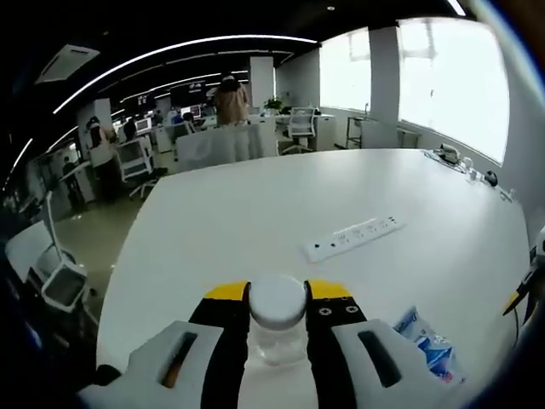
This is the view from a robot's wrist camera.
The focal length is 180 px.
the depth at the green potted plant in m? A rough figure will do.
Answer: 3.11
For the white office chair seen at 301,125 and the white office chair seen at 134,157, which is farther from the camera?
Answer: white office chair seen at 301,125
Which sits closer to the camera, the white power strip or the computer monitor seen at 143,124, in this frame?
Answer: white power strip
